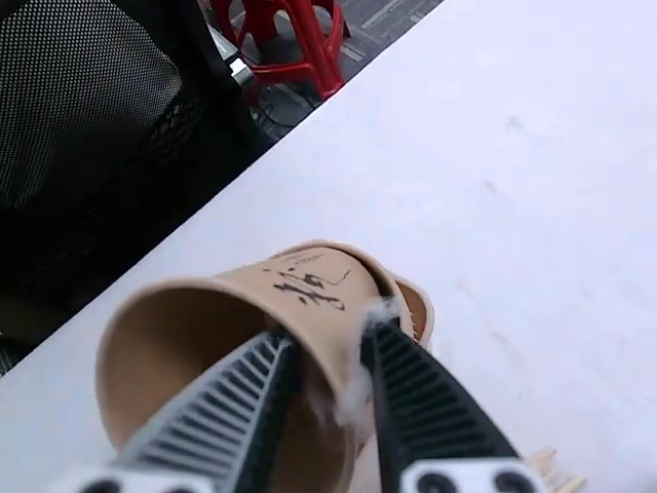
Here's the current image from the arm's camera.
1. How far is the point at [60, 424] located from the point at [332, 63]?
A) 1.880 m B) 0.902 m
B
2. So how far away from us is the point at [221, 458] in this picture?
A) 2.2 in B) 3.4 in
B
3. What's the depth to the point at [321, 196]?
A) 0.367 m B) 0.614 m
A
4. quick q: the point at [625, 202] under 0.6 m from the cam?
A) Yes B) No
A
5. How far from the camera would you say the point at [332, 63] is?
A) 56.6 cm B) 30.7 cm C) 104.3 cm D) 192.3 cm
C
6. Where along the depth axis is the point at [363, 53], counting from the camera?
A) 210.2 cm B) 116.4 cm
B
